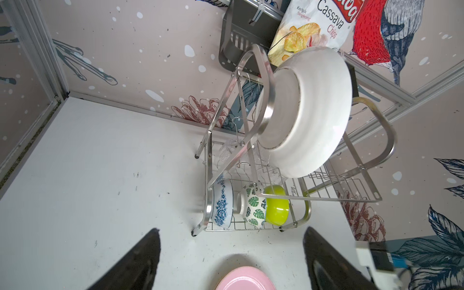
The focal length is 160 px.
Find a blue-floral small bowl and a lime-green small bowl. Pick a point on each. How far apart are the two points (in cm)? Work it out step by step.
Blue-floral small bowl: at (223, 201), depth: about 38.1 cm
Lime-green small bowl: at (278, 208), depth: about 45.1 cm
Gap in the image plane: about 15.4 cm
Depth gap = 45.1 - 38.1 = 7.0 cm
Total distance = sqrt(gap in the image plane^2 + depth gap^2) = sqrt(15.4^2 + 7.0^2) = 16.9 cm
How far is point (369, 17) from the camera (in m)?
0.44
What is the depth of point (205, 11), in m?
0.41
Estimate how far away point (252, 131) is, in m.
0.23
